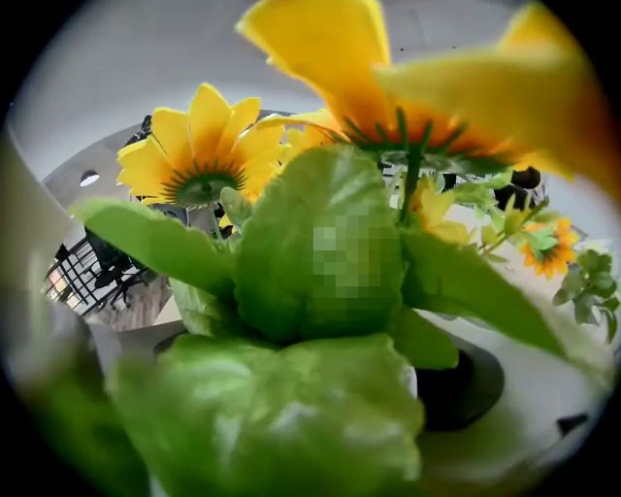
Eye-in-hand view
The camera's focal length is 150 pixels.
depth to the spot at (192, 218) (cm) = 213.6
